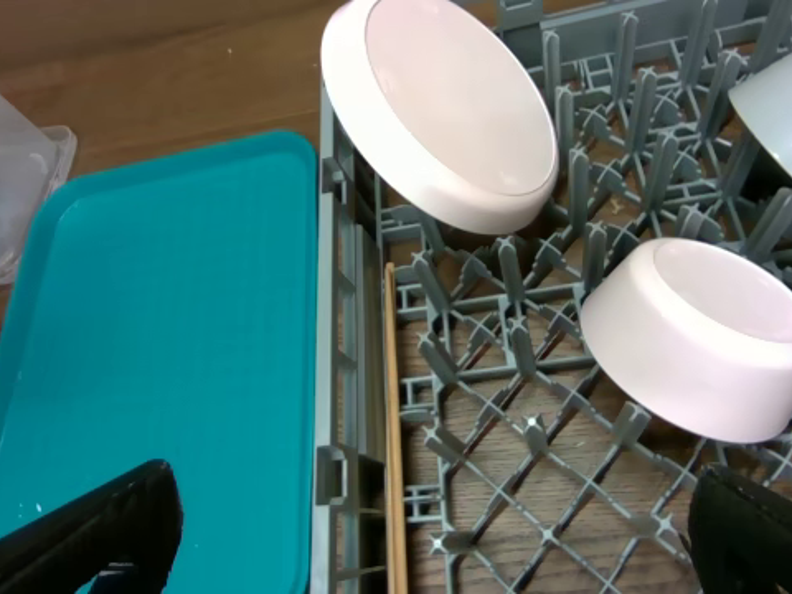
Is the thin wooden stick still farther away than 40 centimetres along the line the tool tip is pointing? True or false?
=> false
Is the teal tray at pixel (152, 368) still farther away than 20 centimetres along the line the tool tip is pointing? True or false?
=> true
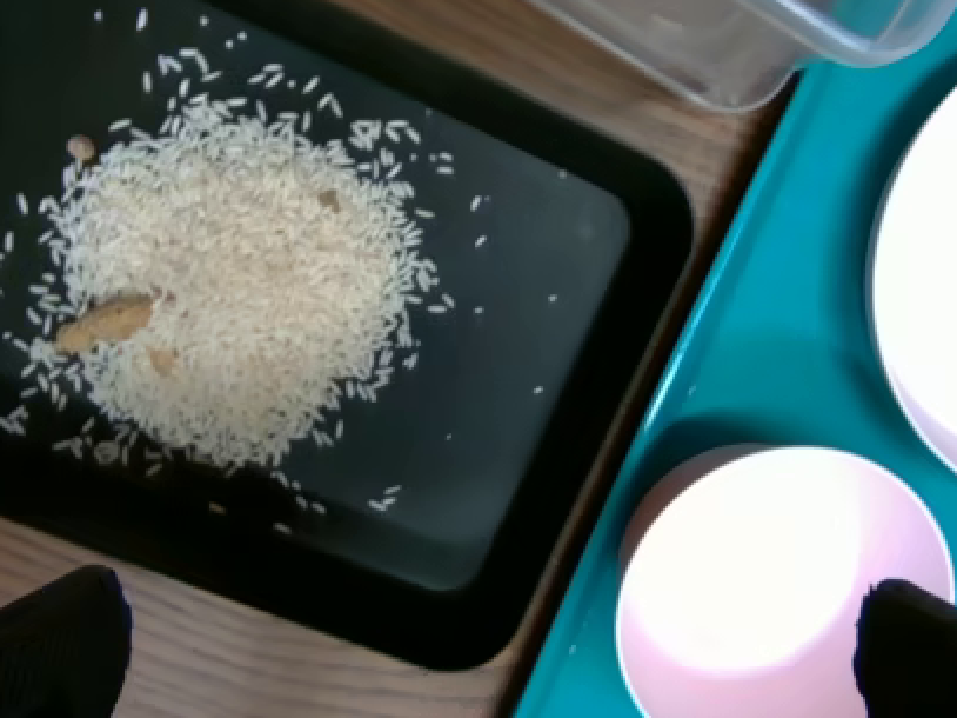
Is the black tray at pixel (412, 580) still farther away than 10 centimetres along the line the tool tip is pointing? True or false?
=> true
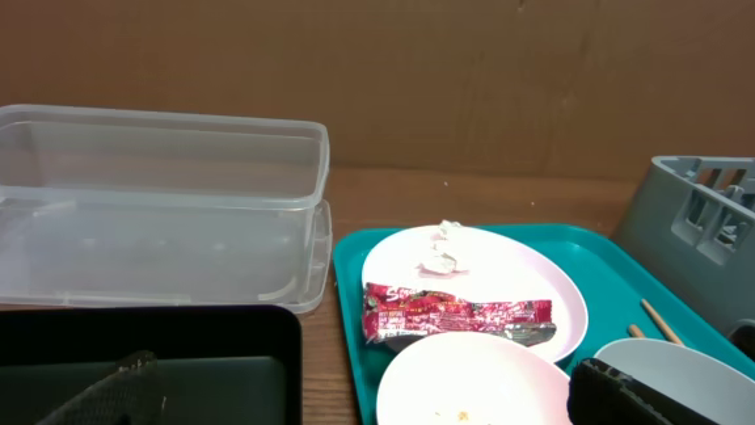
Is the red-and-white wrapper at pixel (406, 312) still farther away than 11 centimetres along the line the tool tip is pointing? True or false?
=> true
